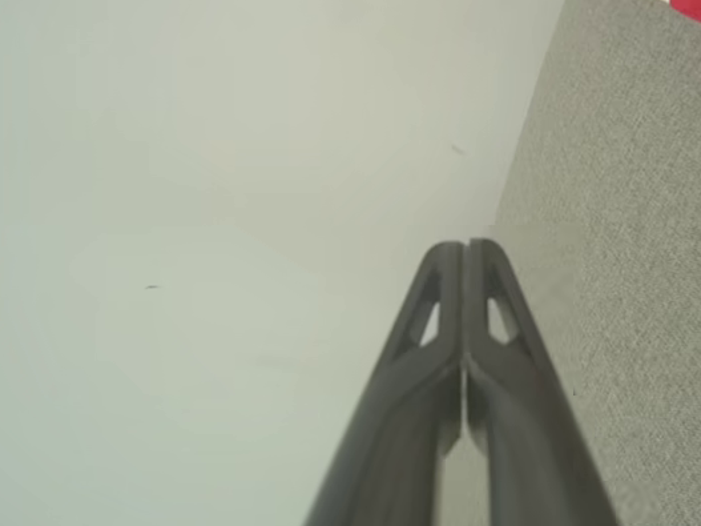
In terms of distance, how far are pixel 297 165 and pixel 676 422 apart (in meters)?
0.45

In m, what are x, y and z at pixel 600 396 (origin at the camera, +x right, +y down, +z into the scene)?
(0.095, 0.051, 0.238)

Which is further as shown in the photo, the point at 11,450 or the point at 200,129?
the point at 11,450

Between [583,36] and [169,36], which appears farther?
[169,36]

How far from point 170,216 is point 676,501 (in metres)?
0.52

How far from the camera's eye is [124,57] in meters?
0.56

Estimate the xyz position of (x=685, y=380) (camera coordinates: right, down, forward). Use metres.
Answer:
(0.103, 0.037, 0.187)

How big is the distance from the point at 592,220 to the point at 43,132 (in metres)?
0.49

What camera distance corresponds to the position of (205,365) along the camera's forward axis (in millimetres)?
704

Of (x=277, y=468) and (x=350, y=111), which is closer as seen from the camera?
(x=350, y=111)

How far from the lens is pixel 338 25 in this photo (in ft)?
1.75

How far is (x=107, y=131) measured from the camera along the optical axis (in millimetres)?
589

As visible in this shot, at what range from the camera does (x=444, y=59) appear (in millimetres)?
540

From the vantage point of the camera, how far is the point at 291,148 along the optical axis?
0.59 m

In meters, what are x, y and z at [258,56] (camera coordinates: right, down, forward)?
(-0.072, -0.168, 0.550)

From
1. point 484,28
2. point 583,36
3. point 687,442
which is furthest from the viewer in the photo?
point 484,28

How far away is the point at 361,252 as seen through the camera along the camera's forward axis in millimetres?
633

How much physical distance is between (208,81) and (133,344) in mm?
278

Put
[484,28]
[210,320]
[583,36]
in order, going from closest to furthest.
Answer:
[583,36]
[484,28]
[210,320]

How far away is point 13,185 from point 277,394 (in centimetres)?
30.8

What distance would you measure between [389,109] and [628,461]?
0.41 metres

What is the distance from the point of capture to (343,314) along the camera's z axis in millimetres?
667

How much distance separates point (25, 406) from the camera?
2.408 feet
